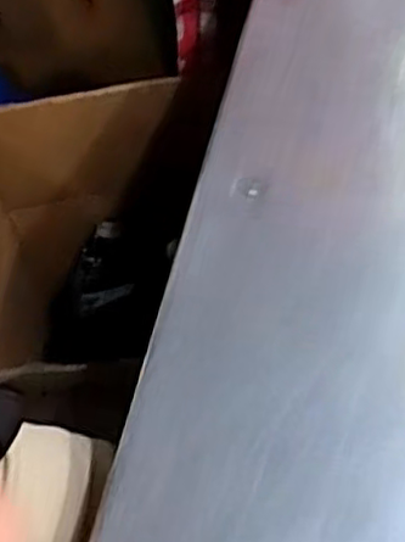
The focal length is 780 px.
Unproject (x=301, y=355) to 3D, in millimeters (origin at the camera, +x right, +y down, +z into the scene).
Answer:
(49, 41, 386)

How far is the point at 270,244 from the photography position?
16.81 inches

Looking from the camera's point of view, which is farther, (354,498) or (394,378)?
(394,378)

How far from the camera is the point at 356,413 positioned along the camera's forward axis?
364 millimetres

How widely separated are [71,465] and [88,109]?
50.3 centimetres

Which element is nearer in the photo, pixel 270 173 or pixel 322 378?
pixel 322 378

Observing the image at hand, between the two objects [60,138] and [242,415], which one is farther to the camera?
[60,138]

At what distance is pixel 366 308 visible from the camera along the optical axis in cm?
39.7

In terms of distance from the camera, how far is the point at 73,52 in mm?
1247

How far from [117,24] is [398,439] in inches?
38.45

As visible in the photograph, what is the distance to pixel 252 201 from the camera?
443 mm

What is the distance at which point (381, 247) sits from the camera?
41.5 cm

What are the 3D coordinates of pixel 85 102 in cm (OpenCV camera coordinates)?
(-12.3, -17.8, 82.7)

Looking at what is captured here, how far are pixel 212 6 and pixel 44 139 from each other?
9.15 inches

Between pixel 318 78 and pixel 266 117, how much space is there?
0.045 m

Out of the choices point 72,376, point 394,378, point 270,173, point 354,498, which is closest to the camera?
point 354,498

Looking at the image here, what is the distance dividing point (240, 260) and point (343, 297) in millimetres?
59

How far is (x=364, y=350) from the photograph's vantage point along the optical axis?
0.383m

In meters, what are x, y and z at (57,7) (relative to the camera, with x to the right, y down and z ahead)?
(-0.224, -0.408, 1.211)

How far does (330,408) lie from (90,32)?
987 millimetres

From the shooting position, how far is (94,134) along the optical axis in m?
0.888

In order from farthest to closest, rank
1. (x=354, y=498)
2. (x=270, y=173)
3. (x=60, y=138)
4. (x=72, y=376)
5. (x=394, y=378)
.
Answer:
(x=60, y=138)
(x=72, y=376)
(x=270, y=173)
(x=394, y=378)
(x=354, y=498)

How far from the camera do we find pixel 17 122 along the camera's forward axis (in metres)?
0.819
